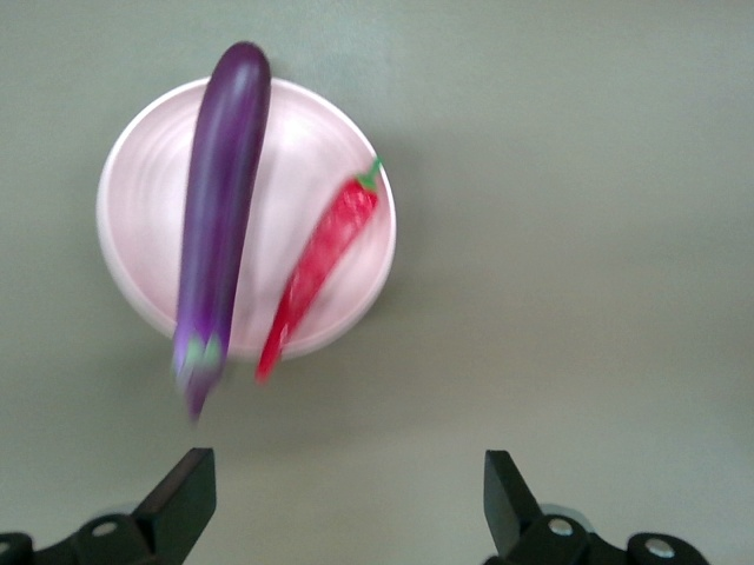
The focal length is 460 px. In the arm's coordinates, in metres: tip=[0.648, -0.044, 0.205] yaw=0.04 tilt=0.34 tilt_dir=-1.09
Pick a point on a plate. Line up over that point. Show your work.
Plate: at (136, 225)
Spot straight below the gripper: (327, 277)
Error right in the picture ≈ -0.128 m
Error up in the picture ≈ 0.043 m
Picture right, in the arm's axes = (cos(yaw), sin(yaw)) = (cos(0.04), sin(0.04)) = (0.999, 0.040)
Picture up, in the arm's axes = (-sin(yaw), cos(yaw)) = (-0.040, 0.999)
Move = error right × picture right + error up × picture up = -0.128 × (0.999, 0.040) + 0.043 × (-0.040, 0.999) = (-0.130, 0.038) m
Target = tip + move = (0.648, -0.044) + (-0.130, 0.038) = (0.518, -0.006) m
Length of the move = √((-0.130)² + 0.038²) = 0.135 m
Already lined up (within 0.02 m)? 0.135 ≥ 0.02, so no
